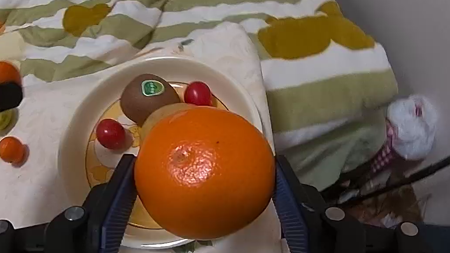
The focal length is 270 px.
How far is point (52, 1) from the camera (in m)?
0.773
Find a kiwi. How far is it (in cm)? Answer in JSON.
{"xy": [147, 93], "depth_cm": 25.4}
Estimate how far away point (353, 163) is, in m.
0.562
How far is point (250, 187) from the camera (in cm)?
9.2
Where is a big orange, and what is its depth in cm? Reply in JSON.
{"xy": [205, 166], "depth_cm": 9.1}
